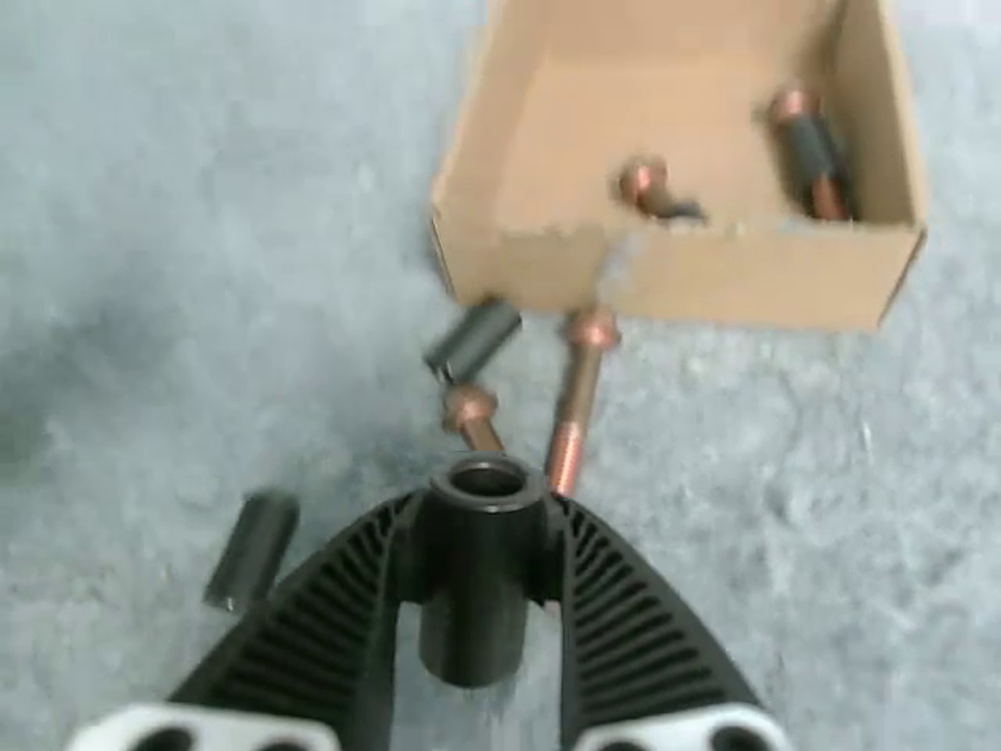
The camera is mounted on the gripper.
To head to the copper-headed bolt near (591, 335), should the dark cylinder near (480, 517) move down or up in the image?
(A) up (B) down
A
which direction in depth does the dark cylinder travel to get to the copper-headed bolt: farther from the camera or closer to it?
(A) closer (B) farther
B
